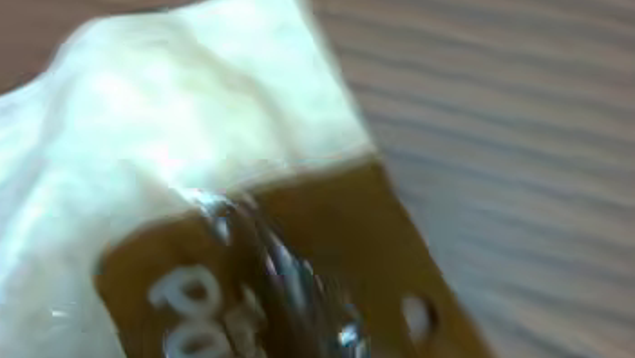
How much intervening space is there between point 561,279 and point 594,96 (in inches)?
1.60

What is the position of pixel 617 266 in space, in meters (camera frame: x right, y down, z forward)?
(0.063, 0.018, 0.120)

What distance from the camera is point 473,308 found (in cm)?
11.8

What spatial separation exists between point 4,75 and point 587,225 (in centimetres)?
12.7

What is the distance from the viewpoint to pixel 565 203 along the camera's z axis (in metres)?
0.122

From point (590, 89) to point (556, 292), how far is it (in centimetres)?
4.5

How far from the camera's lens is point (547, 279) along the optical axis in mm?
119

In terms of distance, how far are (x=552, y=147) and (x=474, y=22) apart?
0.106 feet

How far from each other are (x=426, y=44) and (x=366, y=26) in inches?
0.54

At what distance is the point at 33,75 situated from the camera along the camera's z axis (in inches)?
4.98

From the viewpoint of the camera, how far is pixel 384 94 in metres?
0.126

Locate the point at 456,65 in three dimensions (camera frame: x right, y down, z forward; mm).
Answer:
(30, -25, 127)

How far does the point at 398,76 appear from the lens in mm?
127

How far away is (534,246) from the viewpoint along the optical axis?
12.0cm

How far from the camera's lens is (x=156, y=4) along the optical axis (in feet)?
0.425

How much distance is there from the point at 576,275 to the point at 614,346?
0.016 meters

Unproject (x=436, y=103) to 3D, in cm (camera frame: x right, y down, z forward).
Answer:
(2.6, -1.6, 12.6)

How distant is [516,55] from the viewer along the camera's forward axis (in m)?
0.128
